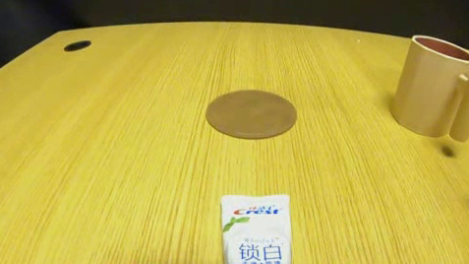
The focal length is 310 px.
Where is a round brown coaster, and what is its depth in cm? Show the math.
Location: (250, 114)
Edges: (205, 114), (296, 114)
Apparent span = 296 - 205 = 91 px
True span ≈ 9.3 cm
Distance = focal length · true span / apparent span = 310 · 9.3 / 91 = 31.7 cm
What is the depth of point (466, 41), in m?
0.58
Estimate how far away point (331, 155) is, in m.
0.27
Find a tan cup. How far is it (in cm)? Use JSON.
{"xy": [442, 87], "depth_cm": 25.3}
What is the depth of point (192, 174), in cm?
24.0
